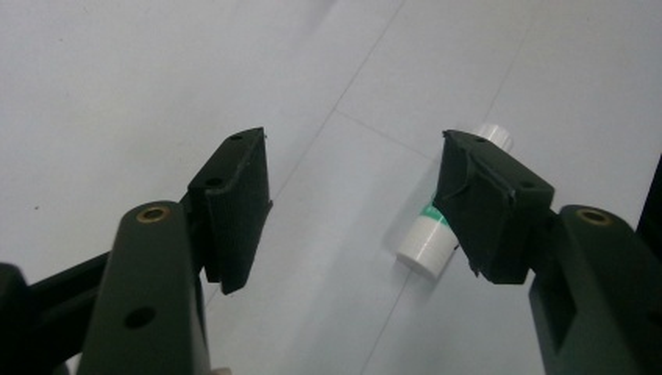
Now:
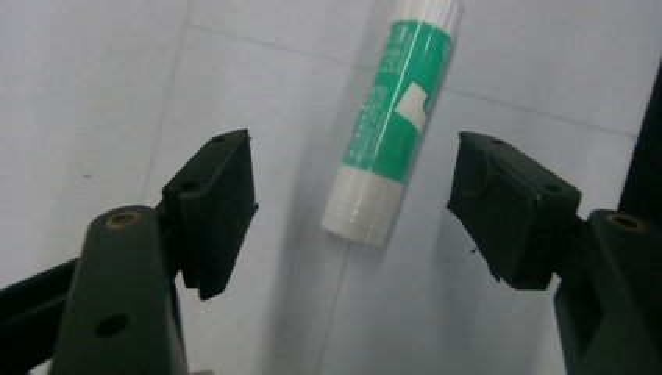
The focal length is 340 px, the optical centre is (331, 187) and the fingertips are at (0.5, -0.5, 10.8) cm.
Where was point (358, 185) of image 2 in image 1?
[430, 228]
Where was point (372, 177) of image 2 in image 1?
[439, 225]
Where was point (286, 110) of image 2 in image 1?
[383, 176]
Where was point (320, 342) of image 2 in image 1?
[369, 349]
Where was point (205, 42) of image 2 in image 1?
[341, 123]
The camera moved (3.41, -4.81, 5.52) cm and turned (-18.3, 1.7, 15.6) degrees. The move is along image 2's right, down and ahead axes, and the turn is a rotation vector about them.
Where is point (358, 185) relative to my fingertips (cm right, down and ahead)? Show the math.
Same point in image 1: (430, 228)
Lens distortion: small
Corrected for the turn = (430, 228) rotated by (18.3, -1.7, -15.6) degrees = (414, 92)
Parallax in y = 92 - 185 = -93 px
Pixels from centre = 92 - 187 = -95 px
Depth = (focal length × move down - pixels from centre × move ahead) / parallax = (340 × (-4.81) - (-95) × 5.52) / (-93) = (-1635.4 - (-524.4)) / (-93) = -1111 / (-93) = 11.9 cm
Right of the camera = (x - centre x) × depth / focal length = (358 - 331) × 11.9 / 340 = 0.9 cm
Down from the camera = (y - centre y) × depth / focal length = (185 - 187) × 11.9 / 340 = -0.1 cm
From the fingertips = (right, down, depth) - fingertips = (0.9, -0.1, 11.9) - (0.5, -0.5, 10.8) = (0.4, 0.4, 1.1) cm
Would the fingertips close on that exact spot? maybe
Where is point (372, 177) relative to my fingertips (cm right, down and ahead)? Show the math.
Same point in image 1: (439, 225)
Lens distortion: small
Corrected for the turn = (439, 225) rotated by (18.3, -1.7, -15.6) degrees = (422, 87)
Parallax in y = 87 - 177 = -90 px
Pixels from centre = 87 - 187 = -100 px
Depth = (focal length × move down - pixels from centre × move ahead) / parallax = (340 × (-4.81) - (-100) × 5.52) / (-90) = (-1635.4 - (-552)) / (-90) = -1083.4 / (-90) = 12.0 cm
Right of the camera = (x - centre x) × depth / focal length = (372 - 331) × 12.0 / 340 = 1.4 cm
Down from the camera = (y - centre y) × depth / focal length = (177 - 187) × 12.0 / 340 = -0.4 cm
From the fingertips = (right, down, depth) - fingertips = (1.4, -0.4, 12.0) - (0.5, -0.5, 10.8) = (0.9, 0.1, 1.2) cm
Would the fingertips close on that exact spot? maybe
